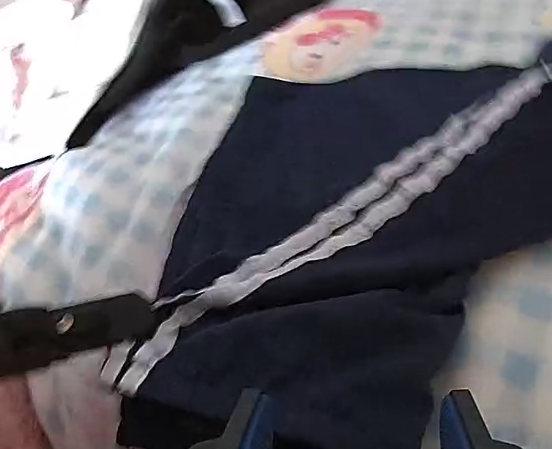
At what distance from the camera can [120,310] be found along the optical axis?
0.666ft

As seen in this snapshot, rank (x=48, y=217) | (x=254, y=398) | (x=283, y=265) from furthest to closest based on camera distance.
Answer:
(x=48, y=217), (x=283, y=265), (x=254, y=398)

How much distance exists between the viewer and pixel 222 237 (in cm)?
25.9

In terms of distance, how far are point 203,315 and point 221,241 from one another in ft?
0.179

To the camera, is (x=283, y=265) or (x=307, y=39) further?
(x=307, y=39)

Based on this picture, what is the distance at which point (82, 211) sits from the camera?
34.2 centimetres

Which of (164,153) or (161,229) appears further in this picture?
(164,153)

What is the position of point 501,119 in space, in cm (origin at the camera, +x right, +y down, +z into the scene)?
(11.1, -5.5, 22.1)

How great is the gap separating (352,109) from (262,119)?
0.209ft

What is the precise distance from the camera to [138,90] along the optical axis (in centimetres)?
48.1

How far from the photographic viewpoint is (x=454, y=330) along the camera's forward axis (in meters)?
0.174

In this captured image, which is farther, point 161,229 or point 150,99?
point 150,99

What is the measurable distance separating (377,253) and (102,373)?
158 millimetres

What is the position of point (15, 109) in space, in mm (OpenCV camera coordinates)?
(-292, -132, 476)

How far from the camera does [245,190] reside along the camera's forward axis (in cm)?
28.2

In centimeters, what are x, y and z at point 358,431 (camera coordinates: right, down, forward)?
(2.7, 7.1, 15.5)

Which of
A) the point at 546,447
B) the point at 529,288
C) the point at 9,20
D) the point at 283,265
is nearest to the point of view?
the point at 546,447

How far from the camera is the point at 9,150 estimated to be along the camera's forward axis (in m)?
0.466

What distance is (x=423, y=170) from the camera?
0.746 feet

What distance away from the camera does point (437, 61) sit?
1.055 feet

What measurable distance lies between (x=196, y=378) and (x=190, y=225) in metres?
0.104

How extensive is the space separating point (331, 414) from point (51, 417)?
0.196 meters

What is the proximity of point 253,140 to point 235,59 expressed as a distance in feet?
0.577
